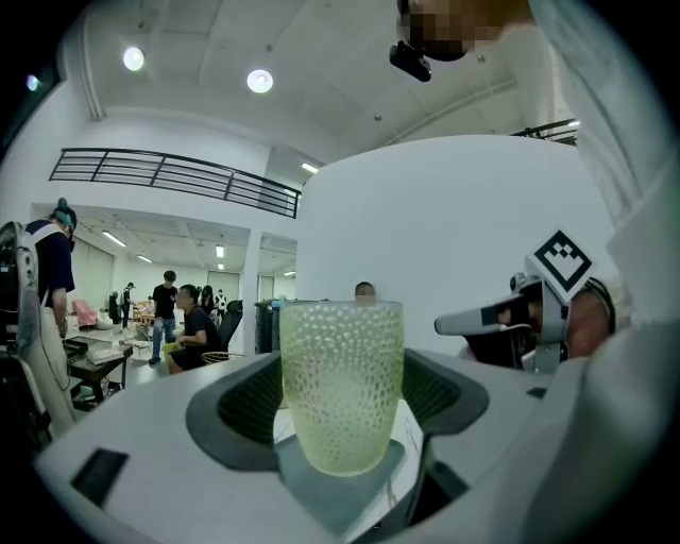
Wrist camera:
range to the point at <226, 217>	2.44 m
closer to viewer the point at <237, 281> vs the point at <334, 171>	the point at <334, 171>
the point at <360, 152> to the point at <226, 217> straight line	4.87 m
the point at <198, 344> camera distance	1.05 m
the point at <360, 152> depth (from camera)	4.85 m
distance between the point at <342, 226> and the point at <237, 281>	6.25 m
the point at <384, 126> distance to camera	3.81 m
